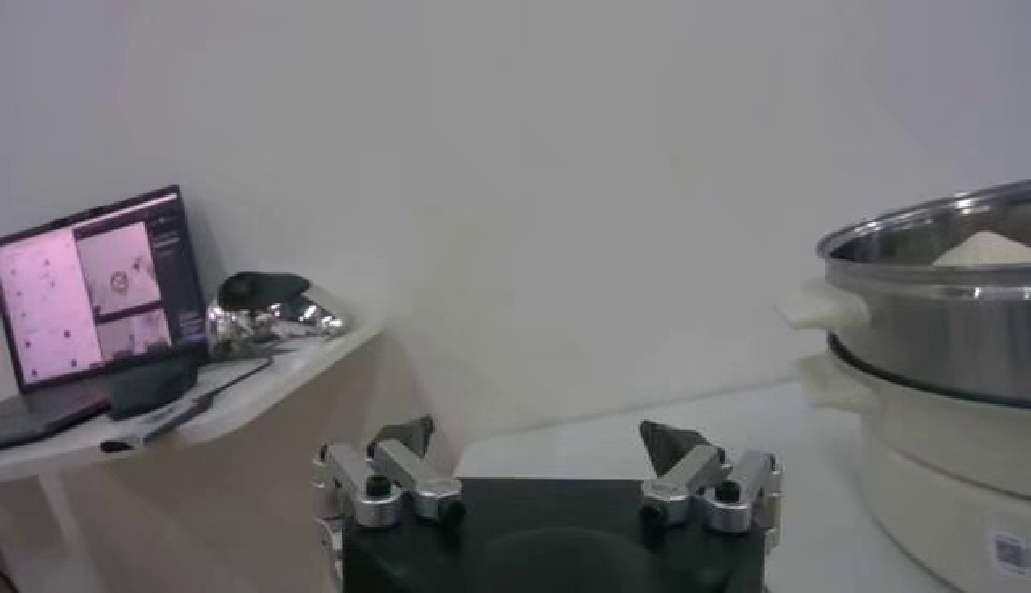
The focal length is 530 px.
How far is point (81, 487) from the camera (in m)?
0.911
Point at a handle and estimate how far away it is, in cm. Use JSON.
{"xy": [822, 308], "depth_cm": 33.2}
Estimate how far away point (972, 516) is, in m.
0.295
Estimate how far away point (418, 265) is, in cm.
74.3
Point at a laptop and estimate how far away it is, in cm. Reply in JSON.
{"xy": [102, 302], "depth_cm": 76.8}
